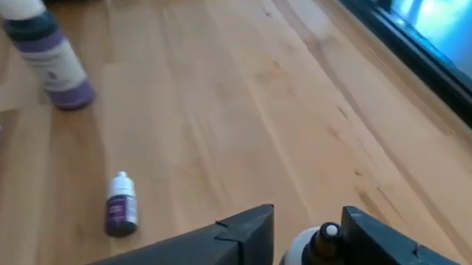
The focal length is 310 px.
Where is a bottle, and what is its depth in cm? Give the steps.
Location: (38, 38)
Edges: (23, 57), (61, 31)
Size in the image = √((61 − 23)² + (57 − 31)²) = 46 px
Real size ≈ 3.5 cm
Depth = focal length × real size ÷ size in the image = 310 × 3.5 ÷ 46 = 23.6 cm
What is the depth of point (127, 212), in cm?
20.4
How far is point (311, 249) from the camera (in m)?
0.109
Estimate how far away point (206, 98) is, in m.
0.302
